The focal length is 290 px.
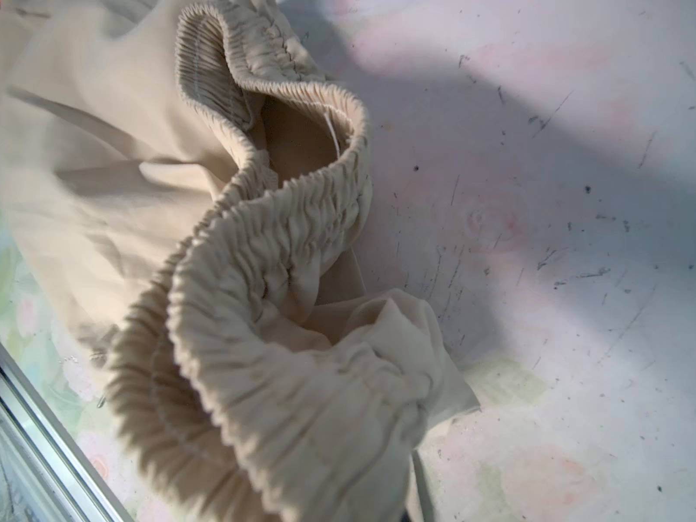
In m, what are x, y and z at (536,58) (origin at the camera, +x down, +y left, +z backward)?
(-0.106, -0.106, -0.168)

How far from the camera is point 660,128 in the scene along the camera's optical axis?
15.2 cm

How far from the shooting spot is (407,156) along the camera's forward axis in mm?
190

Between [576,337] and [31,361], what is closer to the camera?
[576,337]

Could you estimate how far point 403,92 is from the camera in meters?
0.190

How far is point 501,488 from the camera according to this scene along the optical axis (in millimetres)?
181

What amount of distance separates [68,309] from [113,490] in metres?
0.174

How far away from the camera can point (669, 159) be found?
0.151m

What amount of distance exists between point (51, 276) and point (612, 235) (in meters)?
0.440

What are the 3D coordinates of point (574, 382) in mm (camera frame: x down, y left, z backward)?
(66, -132, -167)

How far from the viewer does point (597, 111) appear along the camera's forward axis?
6.29 inches

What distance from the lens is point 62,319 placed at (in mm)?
296

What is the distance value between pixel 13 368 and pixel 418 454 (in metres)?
0.441

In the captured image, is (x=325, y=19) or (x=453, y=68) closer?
(x=453, y=68)

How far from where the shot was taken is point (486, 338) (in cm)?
18.0

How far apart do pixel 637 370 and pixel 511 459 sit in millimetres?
85

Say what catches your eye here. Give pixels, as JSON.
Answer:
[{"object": "gathered waistband", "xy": [245, 316]}]

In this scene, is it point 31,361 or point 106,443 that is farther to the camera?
point 31,361
